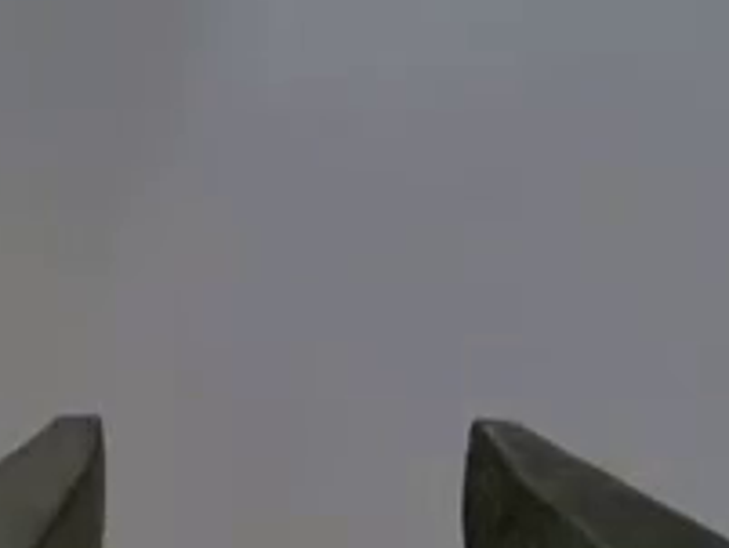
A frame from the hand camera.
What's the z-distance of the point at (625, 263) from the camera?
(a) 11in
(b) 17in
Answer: (a) 11in
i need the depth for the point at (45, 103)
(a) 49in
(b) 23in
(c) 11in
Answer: (c) 11in
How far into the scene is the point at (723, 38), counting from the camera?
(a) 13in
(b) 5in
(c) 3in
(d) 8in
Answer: (a) 13in
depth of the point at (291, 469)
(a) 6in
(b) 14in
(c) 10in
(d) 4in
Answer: (c) 10in
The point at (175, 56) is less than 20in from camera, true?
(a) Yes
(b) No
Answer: (a) Yes
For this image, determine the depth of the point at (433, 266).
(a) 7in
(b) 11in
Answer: (b) 11in
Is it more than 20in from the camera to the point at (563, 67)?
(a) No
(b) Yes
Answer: (a) No
